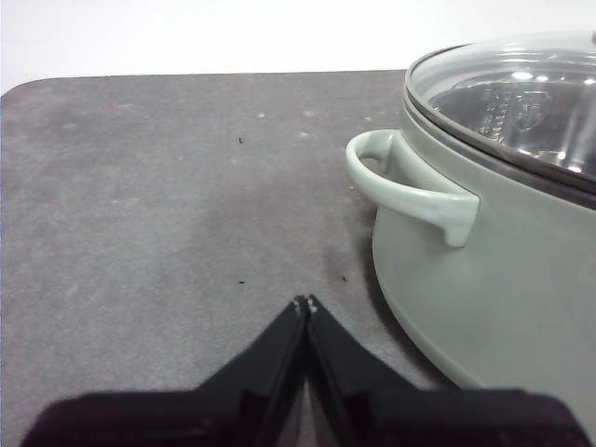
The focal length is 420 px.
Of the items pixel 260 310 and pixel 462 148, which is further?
pixel 260 310

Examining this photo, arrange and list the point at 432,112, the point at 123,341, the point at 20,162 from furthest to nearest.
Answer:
the point at 20,162 > the point at 123,341 > the point at 432,112

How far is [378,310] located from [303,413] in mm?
90

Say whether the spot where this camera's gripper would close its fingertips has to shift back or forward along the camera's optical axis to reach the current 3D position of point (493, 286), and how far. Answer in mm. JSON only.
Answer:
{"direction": "forward", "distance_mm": 46}

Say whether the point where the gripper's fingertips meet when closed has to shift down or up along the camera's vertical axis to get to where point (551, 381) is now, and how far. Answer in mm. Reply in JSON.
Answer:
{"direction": "down", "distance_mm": 37}

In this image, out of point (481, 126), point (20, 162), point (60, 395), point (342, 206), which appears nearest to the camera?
point (60, 395)

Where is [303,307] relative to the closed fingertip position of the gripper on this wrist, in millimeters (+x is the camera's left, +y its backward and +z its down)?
(0, 13, -3)

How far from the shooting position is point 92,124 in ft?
1.76

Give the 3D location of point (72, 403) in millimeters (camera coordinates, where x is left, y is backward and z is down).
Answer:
(31, -56, 24)

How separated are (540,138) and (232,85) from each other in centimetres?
49.4

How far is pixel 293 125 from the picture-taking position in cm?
54.7

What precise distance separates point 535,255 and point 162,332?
212 millimetres

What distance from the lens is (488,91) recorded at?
0.966 feet

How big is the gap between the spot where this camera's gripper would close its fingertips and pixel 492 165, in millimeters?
91

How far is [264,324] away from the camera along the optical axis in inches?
10.70

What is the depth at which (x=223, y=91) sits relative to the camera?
654 mm

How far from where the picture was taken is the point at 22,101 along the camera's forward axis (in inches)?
23.84

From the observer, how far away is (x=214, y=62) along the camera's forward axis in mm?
728

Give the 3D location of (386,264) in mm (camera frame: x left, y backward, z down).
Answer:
(-49, -251, 24)

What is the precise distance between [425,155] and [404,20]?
2.108ft

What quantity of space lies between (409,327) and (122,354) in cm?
16.8

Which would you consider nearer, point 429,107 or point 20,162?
point 429,107

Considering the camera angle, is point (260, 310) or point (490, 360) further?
point (260, 310)

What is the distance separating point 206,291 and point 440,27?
0.68m

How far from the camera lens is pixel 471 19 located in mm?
752

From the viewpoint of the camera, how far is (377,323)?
10.79 inches

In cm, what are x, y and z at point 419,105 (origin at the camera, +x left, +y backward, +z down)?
(-5.5, -20.4, -5.7)
